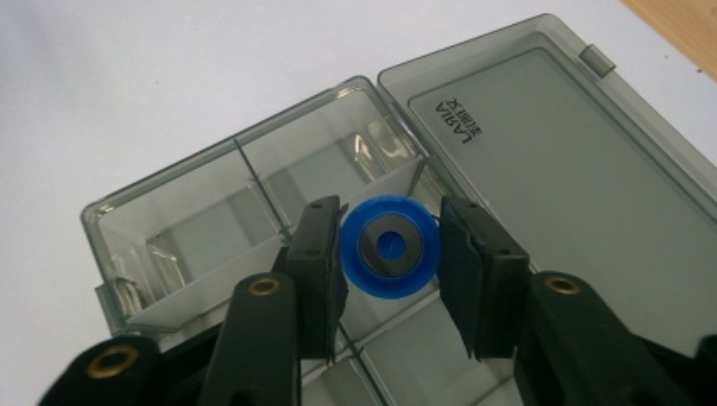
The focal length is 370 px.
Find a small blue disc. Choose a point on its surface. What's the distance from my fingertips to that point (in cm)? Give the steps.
Where the fingertips would meet: at (387, 224), depth ≈ 11.2 cm
Small blue disc: at (396, 249), depth ≈ 9.0 cm
Forward = object depth - fingertip depth = 9.0 - 11.2 = -2.2 cm
Right of the fingertips ≈ 0.1 cm
Down from the fingertips ≈ 0.5 cm
Straight-line distance = √(forward² + right² + down²) = √((-2.2)² + 0.1² + 0.5²) = 2.3 cm
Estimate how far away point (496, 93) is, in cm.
20.4
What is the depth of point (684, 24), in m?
0.26
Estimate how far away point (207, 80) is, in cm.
21.4
